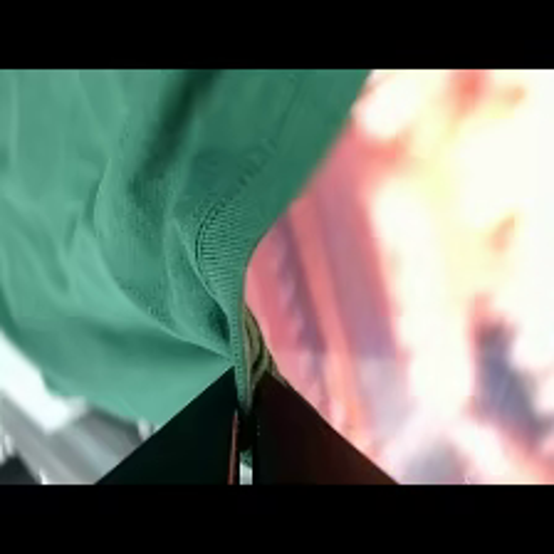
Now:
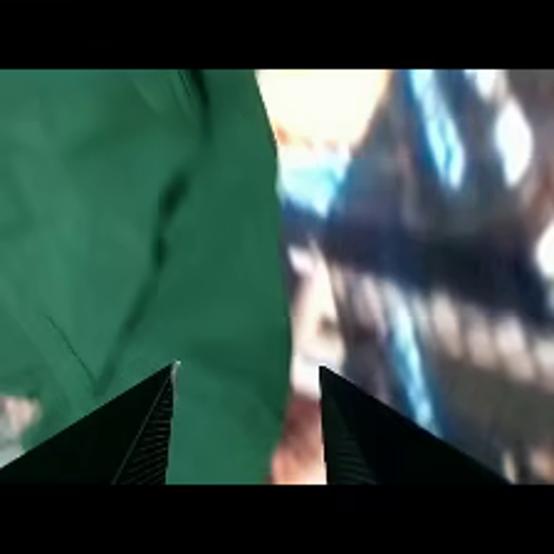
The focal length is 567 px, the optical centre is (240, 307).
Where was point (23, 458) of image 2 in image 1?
on the gripper
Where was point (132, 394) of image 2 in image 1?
on the gripper
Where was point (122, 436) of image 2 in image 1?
on the gripper
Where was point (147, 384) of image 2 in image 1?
on the gripper
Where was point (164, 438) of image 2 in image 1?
on the gripper
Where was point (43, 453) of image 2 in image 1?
on the gripper
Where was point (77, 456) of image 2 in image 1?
on the gripper
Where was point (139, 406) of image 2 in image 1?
on the gripper
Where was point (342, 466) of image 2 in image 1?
on the gripper
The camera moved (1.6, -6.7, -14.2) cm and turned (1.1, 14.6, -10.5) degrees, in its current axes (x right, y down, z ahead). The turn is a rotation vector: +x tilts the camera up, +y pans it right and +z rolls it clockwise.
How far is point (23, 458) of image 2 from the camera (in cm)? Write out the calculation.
Same point in image 1: it moves with the camera, so can't triangulate
Estimated depth ≈ 12.9 cm
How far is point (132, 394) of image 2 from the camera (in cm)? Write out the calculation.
Same point in image 1: it moves with the camera, so can't triangulate
Estimated depth ≈ 16.9 cm
